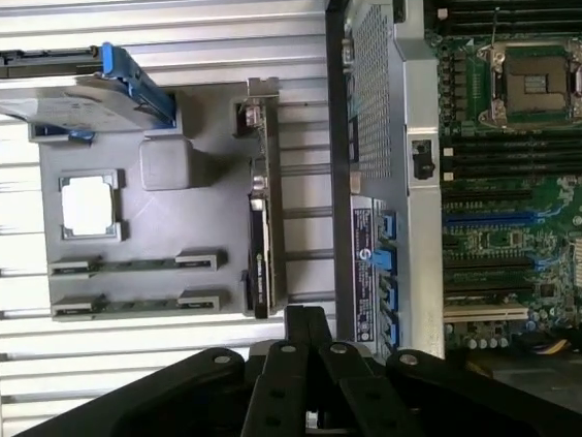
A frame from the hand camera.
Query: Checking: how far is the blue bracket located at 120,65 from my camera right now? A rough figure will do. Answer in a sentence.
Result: The range from the camera to the blue bracket located at 120,65 is 0.21 metres.
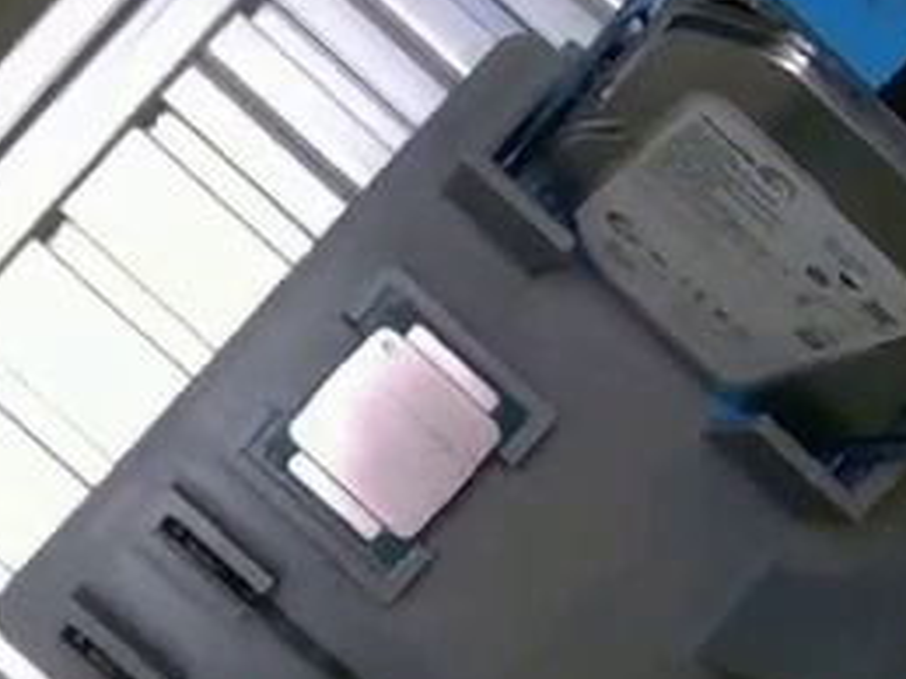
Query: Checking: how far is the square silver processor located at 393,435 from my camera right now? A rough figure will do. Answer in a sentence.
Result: The range from the camera to the square silver processor located at 393,435 is 0.34 metres.
